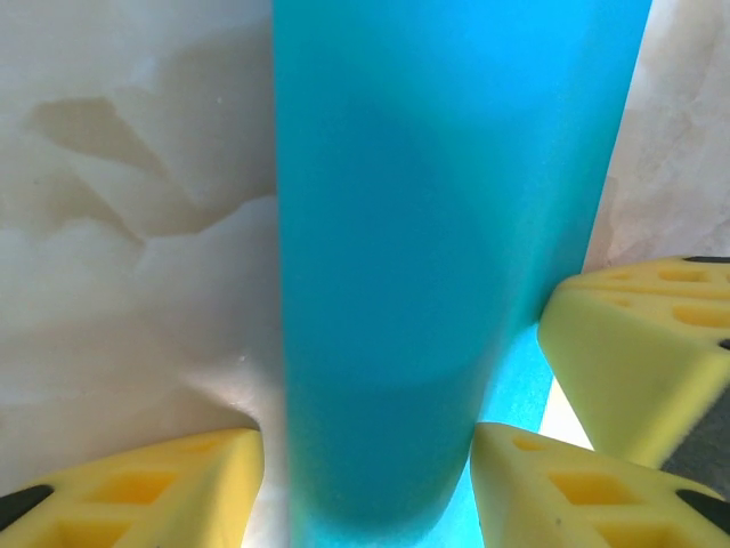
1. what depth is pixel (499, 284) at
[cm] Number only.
9.5
